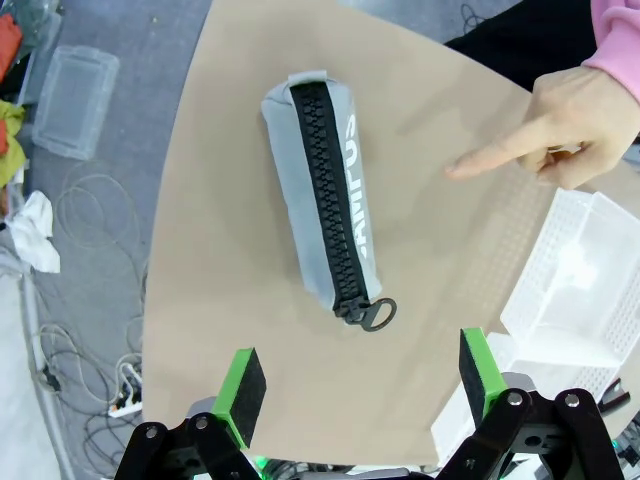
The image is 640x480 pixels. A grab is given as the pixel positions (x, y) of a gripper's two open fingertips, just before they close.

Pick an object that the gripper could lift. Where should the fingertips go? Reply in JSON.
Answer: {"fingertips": [[305, 226], [377, 207]]}

